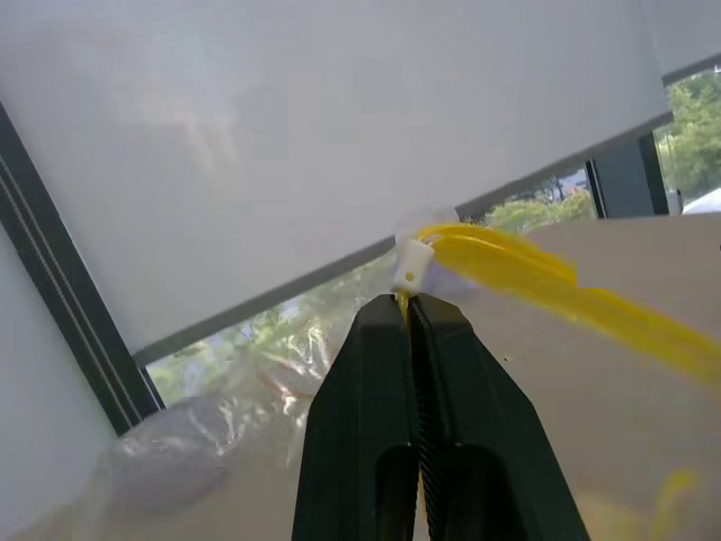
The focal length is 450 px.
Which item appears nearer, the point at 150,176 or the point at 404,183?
the point at 150,176

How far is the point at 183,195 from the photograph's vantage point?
0.651m

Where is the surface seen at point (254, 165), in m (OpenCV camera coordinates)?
(-0.166, -0.167, 0.691)

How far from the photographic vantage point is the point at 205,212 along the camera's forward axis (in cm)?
66.5

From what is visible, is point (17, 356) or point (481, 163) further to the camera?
point (481, 163)

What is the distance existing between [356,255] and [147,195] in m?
0.336

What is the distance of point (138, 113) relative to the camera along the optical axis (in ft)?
2.037

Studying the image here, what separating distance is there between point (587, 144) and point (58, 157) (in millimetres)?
1021

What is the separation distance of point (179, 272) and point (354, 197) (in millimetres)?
306

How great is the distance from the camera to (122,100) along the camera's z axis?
0.614 metres

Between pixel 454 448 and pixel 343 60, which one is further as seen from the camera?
pixel 343 60

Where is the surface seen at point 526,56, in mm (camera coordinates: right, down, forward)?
(339, -441, 900)

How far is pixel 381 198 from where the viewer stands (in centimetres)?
78.4

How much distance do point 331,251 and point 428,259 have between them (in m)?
0.655

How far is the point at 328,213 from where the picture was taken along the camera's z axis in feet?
2.445

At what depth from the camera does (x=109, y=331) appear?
1.914 ft

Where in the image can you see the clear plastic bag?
(224, 416)

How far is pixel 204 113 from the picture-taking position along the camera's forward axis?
657mm
